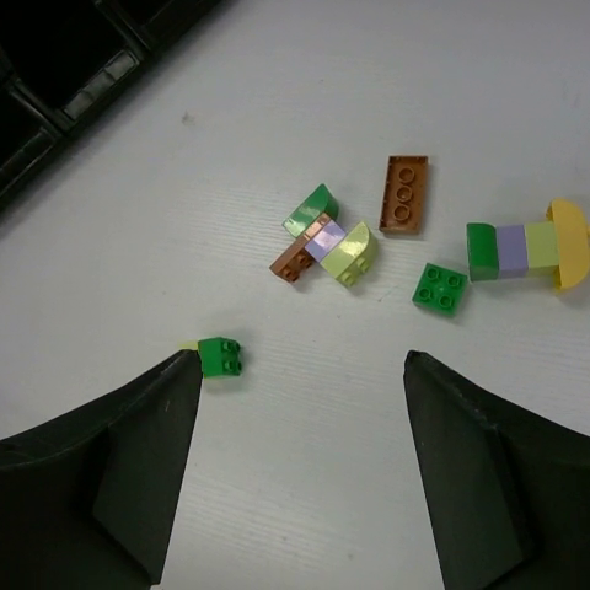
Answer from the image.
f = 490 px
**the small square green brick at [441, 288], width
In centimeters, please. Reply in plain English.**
In reality, the small square green brick at [441, 288] is 3.3cm wide.

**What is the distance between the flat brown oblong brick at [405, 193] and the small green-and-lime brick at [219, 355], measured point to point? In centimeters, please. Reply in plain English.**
The distance of the flat brown oblong brick at [405, 193] from the small green-and-lime brick at [219, 355] is about 19.9cm.

